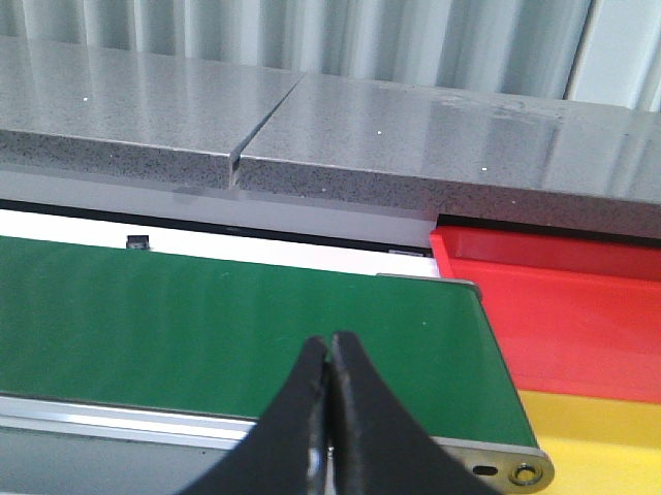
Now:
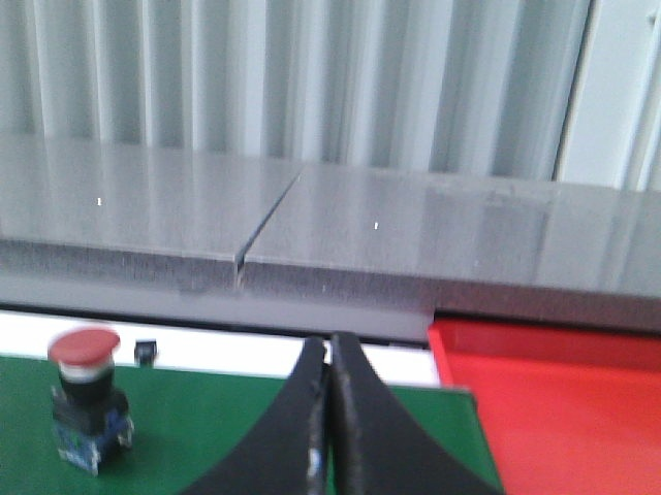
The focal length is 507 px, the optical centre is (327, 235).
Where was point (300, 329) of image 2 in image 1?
[298, 232]
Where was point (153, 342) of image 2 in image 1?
[145, 237]
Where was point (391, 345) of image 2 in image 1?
[391, 253]
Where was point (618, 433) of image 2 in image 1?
[619, 336]
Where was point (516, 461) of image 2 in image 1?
[516, 357]
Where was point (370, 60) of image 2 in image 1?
out of view
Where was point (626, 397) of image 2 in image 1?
[628, 304]
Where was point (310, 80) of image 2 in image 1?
out of view
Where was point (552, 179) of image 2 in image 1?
[562, 99]
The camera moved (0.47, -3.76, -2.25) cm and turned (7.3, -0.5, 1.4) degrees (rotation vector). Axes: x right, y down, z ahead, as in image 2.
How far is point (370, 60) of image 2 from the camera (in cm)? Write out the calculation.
In image 1: out of view, so can't triangulate
Depth ≈ 107.4 cm
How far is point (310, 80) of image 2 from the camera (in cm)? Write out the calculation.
In image 1: out of view, so can't triangulate
Depth ≈ 110.2 cm
